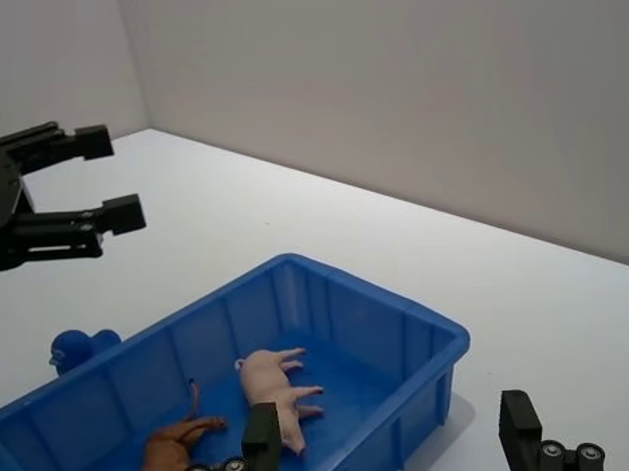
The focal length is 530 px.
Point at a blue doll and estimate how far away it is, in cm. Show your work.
Pixel: (74, 349)
Edges: (50, 360), (105, 329)
Apparent size = sqrt((105 - 50)^2 + (360 - 329)^2) = 63 px
True size: about 4.7 cm
Distance from the camera = focal length * true size / apparent size = 530 * 4.7 / 63 = 39.5 cm
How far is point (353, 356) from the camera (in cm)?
42.0
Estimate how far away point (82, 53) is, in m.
0.811
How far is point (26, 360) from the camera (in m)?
0.436
